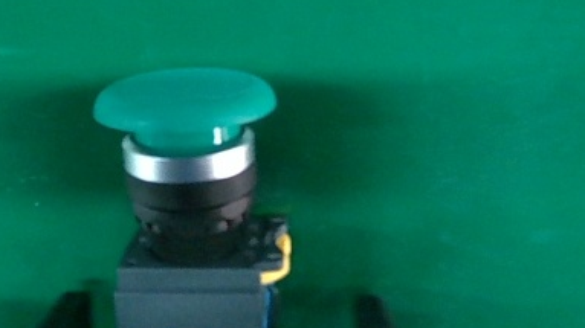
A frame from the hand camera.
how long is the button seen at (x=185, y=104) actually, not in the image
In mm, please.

41

